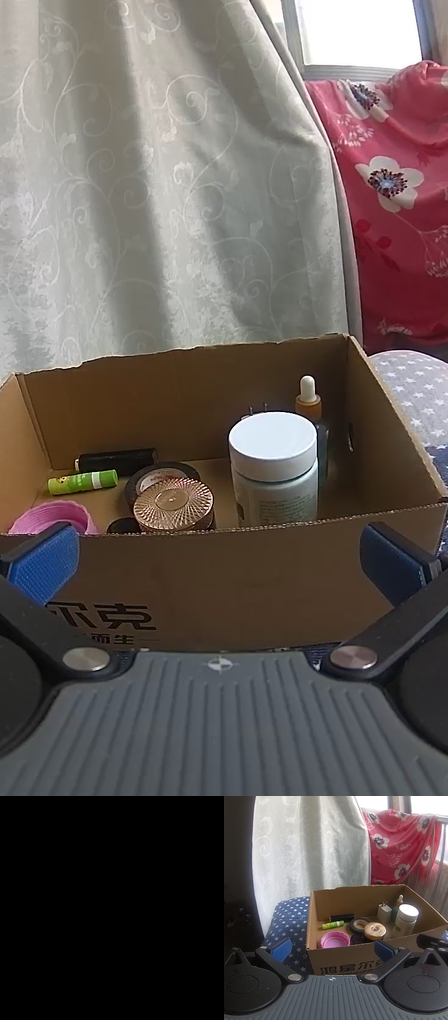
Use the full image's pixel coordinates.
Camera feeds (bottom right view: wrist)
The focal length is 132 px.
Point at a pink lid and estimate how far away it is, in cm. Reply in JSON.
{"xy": [335, 941], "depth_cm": 34.1}
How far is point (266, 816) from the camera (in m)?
0.31
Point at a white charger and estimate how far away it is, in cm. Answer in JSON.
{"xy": [384, 912], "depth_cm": 38.2}
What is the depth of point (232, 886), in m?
1.18
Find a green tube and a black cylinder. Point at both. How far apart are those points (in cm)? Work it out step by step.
Green tube: at (333, 924), depth ~ 38.9 cm
Black cylinder: at (342, 917), depth ~ 40.6 cm
Gap across the image ~ 3.5 cm
Depth gap = 40.6 - 38.9 = 1.7 cm
Straight-line distance = sqrt(gap across the image**2 + depth gap**2) = sqrt(3.5**2 + 1.7**2) = 3.9 cm
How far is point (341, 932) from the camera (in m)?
0.34
